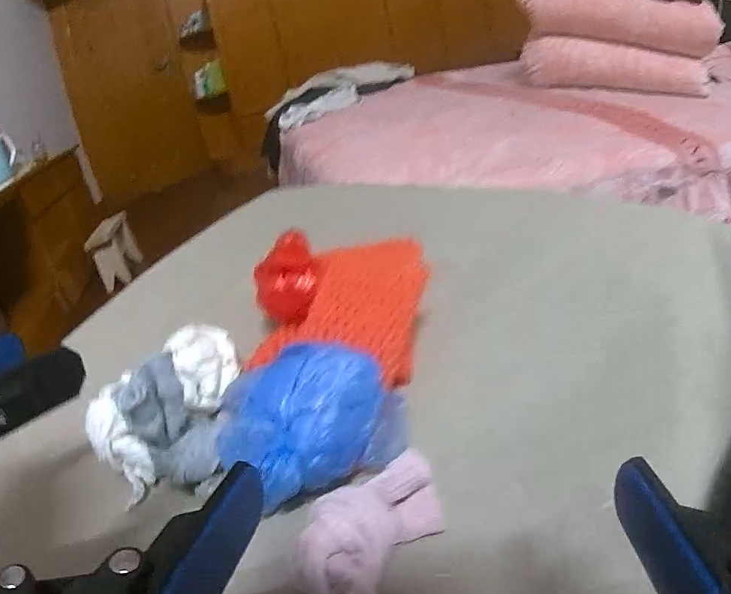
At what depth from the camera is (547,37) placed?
1.19 m

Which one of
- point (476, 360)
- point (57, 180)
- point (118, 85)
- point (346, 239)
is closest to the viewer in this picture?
point (476, 360)

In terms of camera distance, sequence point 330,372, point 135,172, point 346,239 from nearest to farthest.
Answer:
1. point 330,372
2. point 346,239
3. point 135,172

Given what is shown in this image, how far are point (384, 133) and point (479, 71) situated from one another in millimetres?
1151

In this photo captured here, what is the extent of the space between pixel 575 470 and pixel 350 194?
442 mm

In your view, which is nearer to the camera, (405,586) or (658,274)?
(405,586)

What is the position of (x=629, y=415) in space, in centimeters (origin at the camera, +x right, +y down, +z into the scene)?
(13.0, 5.8, 19.6)

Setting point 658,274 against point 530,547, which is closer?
point 530,547

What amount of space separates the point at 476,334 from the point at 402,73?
1.89 metres

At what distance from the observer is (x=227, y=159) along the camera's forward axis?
10.566ft

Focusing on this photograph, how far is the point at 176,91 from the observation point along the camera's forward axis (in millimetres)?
3193

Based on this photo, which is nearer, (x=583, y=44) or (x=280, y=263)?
(x=280, y=263)

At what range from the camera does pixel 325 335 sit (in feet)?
0.86

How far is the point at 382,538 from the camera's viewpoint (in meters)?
0.16

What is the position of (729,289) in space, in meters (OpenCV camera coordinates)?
(0.271, -0.012, 0.267)

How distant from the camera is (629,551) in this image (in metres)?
0.14

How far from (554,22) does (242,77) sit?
7.536 feet

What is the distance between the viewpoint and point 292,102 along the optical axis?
1659 millimetres

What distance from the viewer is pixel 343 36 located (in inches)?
112.12

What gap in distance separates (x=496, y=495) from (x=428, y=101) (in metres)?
1.31

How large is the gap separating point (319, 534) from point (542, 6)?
145.9cm

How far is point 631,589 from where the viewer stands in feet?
0.41

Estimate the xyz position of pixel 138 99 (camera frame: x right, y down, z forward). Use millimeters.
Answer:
(-1869, -1588, 3126)
